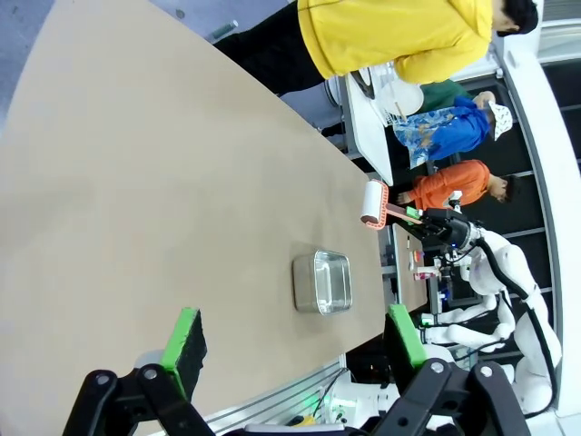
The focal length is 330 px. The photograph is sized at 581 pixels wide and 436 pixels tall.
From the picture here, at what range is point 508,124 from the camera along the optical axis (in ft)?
5.92

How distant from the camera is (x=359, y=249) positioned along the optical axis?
3.307 ft

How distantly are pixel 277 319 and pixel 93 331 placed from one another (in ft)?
1.11

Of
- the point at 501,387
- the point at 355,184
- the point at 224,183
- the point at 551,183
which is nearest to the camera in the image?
the point at 501,387

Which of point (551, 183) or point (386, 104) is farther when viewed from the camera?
point (551, 183)

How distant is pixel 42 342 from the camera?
0.23m

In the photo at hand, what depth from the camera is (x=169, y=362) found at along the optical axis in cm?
10.4

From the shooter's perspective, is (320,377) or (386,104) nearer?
(320,377)

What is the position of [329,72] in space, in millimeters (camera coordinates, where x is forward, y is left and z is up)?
(1044, -134, 516)

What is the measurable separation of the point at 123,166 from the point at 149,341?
0.20 metres

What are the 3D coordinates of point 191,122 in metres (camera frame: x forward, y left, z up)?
(0.456, 0.146, 0.149)

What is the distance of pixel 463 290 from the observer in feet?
14.49

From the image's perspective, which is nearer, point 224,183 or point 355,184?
point 224,183

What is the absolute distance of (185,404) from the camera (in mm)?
83

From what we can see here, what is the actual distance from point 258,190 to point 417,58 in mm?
757

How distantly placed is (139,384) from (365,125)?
1506 millimetres

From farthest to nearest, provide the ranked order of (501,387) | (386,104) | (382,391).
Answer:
(386,104) → (382,391) → (501,387)

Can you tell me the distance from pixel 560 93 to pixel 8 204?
5056mm

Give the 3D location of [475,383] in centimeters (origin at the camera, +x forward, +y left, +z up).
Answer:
(9.3, -6.5, -5.7)

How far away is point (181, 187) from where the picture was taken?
424 mm

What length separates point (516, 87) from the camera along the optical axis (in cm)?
328.6

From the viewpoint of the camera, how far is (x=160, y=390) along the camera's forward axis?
3.45 inches

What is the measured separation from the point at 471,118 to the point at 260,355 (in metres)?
2.03
